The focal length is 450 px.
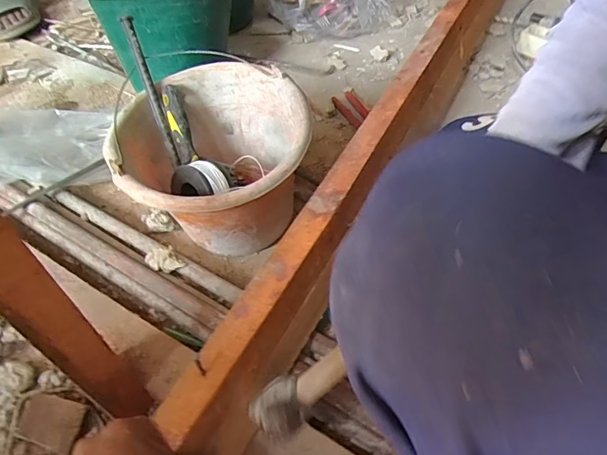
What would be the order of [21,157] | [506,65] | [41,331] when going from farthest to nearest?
[506,65], [21,157], [41,331]

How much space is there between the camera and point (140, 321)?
0.513 metres

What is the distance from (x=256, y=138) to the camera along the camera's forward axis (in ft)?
2.139

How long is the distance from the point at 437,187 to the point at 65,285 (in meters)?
0.532

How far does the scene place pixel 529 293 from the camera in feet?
0.389

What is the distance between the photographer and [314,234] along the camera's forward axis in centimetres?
44.3

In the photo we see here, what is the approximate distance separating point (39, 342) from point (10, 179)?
1.448 feet

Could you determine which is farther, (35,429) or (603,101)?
(35,429)

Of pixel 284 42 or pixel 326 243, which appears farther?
pixel 284 42

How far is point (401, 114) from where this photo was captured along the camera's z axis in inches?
22.76

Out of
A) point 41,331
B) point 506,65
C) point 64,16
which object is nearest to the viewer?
point 41,331

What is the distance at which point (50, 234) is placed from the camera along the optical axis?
0.620 metres

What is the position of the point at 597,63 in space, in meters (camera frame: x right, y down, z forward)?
(0.211, -0.117, 0.320)

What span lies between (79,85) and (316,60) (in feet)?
1.551

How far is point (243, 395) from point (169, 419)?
70mm

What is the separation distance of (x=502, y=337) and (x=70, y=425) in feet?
1.572

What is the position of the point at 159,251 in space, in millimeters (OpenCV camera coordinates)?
(-183, 31, 566)

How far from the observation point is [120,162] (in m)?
0.493

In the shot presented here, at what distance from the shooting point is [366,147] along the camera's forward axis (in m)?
0.522

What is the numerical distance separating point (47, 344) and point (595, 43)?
1.492ft

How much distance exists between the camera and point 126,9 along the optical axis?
26.03 inches

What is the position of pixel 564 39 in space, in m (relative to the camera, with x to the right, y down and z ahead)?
(0.198, -0.142, 0.338)

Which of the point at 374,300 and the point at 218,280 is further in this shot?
the point at 218,280
